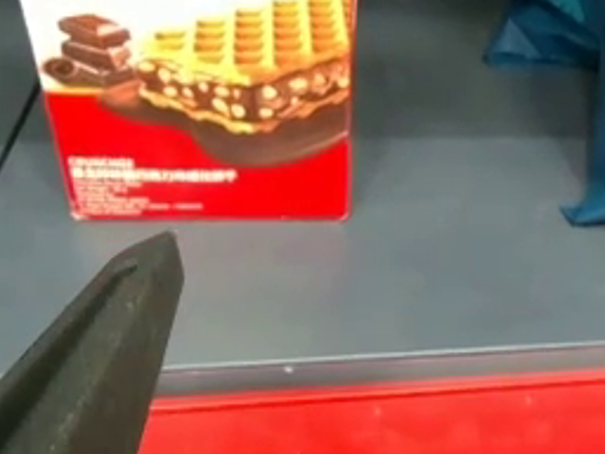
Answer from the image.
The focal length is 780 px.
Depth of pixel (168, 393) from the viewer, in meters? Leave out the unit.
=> 0.22
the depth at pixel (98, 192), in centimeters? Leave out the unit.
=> 28
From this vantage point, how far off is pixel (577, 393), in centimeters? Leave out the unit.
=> 22
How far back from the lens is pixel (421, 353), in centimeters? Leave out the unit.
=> 22
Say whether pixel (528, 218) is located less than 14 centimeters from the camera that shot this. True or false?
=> false
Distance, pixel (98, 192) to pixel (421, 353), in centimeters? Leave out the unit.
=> 13
